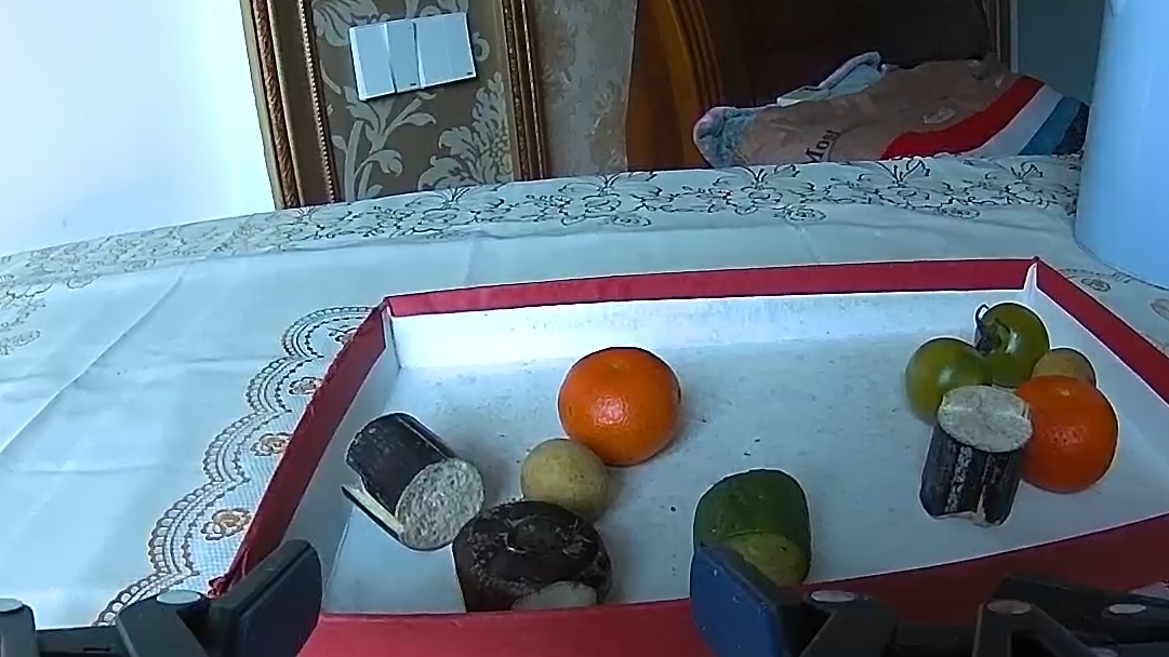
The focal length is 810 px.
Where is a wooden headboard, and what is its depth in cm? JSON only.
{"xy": [787, 10], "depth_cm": 134.9}
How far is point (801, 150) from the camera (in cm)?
105.6
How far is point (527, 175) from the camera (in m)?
1.12
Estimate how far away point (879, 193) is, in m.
0.56
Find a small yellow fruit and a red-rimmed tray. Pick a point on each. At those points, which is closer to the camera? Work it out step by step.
Small yellow fruit: at (566, 477), depth ≈ 24.3 cm
Red-rimmed tray: at (517, 642), depth ≈ 18.4 cm
Depths: 18.4 < 24.3
Closer: red-rimmed tray
